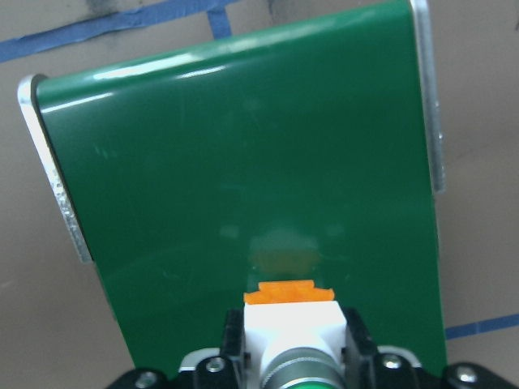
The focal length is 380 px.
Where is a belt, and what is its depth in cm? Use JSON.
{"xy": [242, 162], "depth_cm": 15.3}
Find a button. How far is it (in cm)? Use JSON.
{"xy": [292, 324], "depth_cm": 13.2}
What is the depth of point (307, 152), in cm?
15.4
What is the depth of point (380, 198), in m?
0.158
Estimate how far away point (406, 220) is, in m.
0.160
